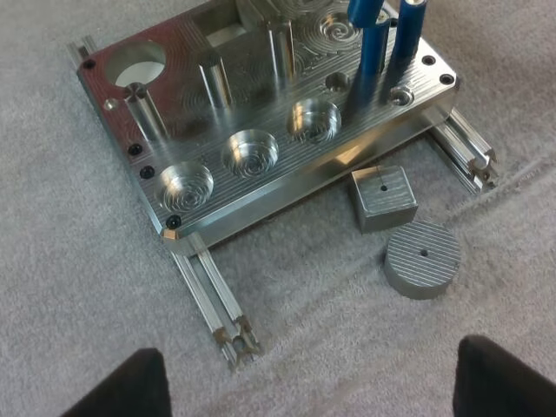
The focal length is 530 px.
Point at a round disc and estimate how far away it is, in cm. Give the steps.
Pixel: (421, 260)
Edge pixels: (421, 221), (421, 299)
Span in the image = 299 - 221 = 78 px
True span ~ 5.4 cm
Depth = focal length * true span / span in the image = 530 * 5.4 / 78 = 36.7 cm
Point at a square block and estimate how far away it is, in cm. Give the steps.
Pixel: (382, 197)
Edge pixels: (376, 167), (391, 228)
Span in the image = sqrt((391 - 376)**2 + (228 - 167)**2) = 63 px
True span ~ 4.7 cm
Depth = focal length * true span / span in the image = 530 * 4.7 / 63 = 39.5 cm
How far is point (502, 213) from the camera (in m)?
0.40
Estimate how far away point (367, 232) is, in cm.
40.1
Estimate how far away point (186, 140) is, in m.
0.38
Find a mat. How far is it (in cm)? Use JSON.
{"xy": [78, 286], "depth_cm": 40.1}
